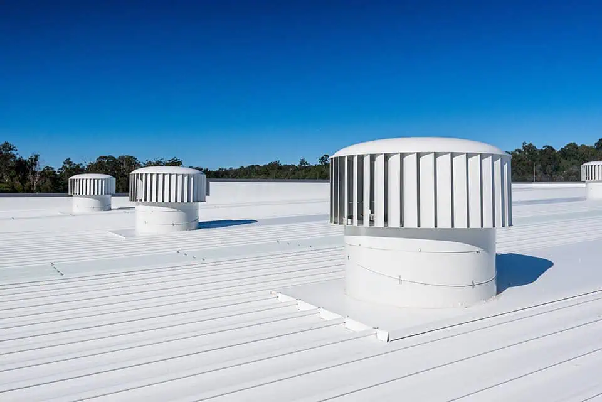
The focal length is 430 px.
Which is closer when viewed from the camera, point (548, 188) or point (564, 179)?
point (548, 188)

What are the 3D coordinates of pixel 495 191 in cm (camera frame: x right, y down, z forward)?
(136, -7, 304)

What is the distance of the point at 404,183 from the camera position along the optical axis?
2992 millimetres

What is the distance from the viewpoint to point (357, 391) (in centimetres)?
196

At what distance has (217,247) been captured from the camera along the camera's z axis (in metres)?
5.91

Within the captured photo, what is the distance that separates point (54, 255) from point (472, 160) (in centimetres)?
508

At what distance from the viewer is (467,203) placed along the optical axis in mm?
2920

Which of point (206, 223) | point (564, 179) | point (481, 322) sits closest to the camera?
point (481, 322)

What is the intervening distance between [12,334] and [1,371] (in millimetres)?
627

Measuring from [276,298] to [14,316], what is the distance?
192 centimetres

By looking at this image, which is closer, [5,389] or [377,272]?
[5,389]

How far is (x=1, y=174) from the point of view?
31281 millimetres

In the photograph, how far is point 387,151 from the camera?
3.03m

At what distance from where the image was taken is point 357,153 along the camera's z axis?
3.18m

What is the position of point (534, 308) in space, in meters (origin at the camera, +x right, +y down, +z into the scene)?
(1.66, 0.76, 3.09)

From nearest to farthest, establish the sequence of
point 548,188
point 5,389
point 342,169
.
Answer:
point 5,389, point 342,169, point 548,188

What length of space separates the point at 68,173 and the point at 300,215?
27.0 meters

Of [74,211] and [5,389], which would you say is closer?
[5,389]

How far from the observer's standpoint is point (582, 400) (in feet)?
6.27

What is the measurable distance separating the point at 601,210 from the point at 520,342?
8.83 meters

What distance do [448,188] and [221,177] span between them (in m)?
29.0

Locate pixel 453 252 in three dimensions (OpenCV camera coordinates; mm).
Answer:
(1065, 361, 3021)

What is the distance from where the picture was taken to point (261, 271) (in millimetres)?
4547
